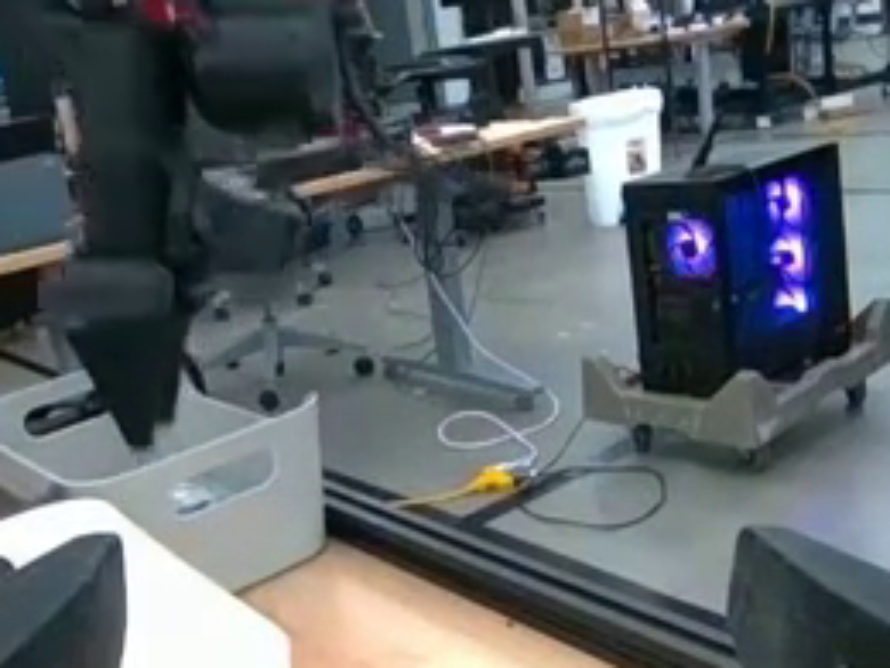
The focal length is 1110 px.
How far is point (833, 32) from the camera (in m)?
4.367
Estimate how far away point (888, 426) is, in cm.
248.2
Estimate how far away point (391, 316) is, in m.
3.715
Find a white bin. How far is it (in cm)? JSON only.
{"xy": [621, 114], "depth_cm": 394.8}
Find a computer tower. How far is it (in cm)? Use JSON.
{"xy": [734, 227], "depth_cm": 247.5}
